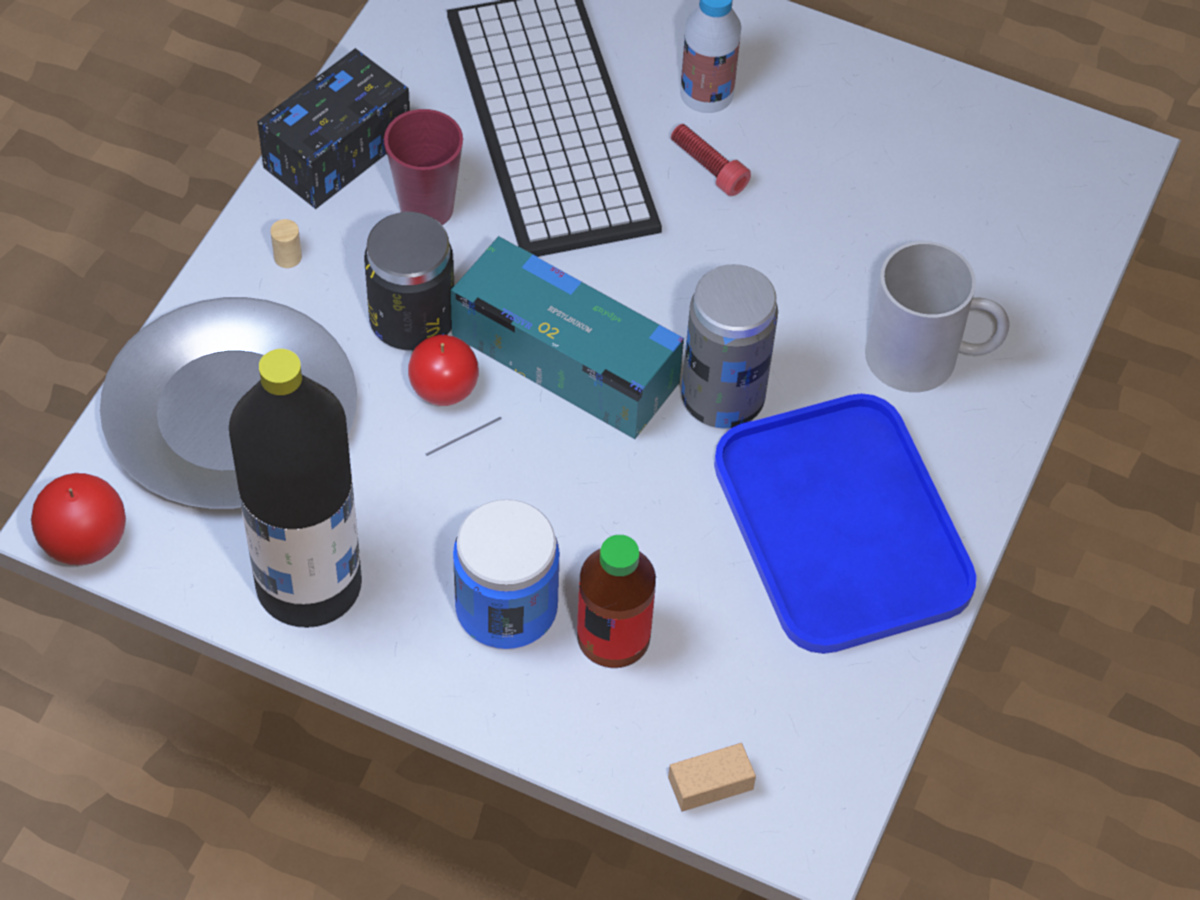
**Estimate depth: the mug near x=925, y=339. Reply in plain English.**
The mug near x=925, y=339 appears at a camera distance of 2.13 m.

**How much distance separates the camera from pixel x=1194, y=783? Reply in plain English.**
The distance between the camera and pixel x=1194, y=783 comes out to 2.75 m.

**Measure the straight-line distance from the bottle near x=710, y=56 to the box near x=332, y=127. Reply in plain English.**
The actual distance between the bottle near x=710, y=56 and the box near x=332, y=127 is close to 0.35 m.

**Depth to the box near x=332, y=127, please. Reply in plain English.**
The depth at the box near x=332, y=127 is 2.25 m.

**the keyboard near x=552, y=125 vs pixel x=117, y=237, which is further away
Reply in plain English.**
Given the keyboard near x=552, y=125 and pixel x=117, y=237, the farther one from the lens is pixel x=117, y=237.

